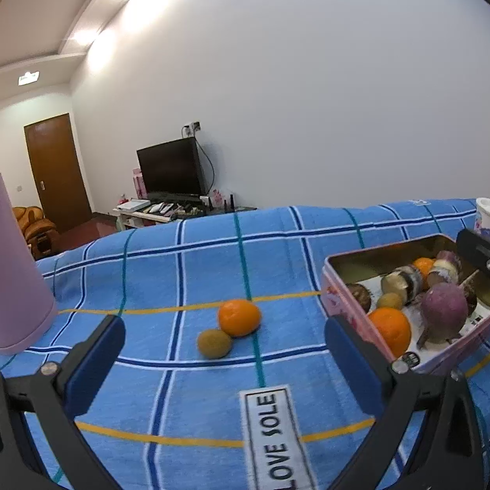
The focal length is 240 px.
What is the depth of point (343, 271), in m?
0.239
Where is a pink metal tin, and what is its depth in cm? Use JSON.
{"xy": [344, 305], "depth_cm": 18.2}
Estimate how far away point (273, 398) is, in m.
0.150
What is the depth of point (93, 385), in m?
0.071
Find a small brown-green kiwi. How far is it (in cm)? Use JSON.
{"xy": [214, 343], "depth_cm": 19.2}
